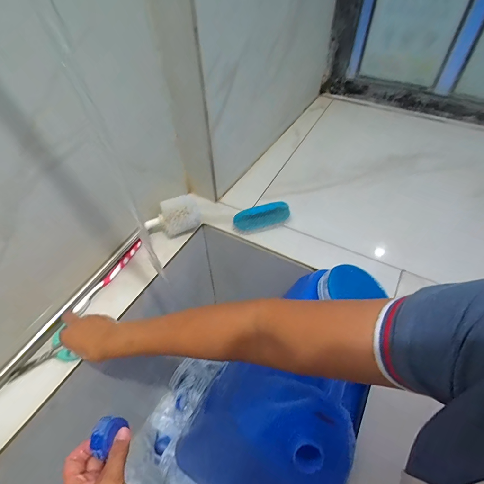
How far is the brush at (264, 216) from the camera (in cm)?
64.2
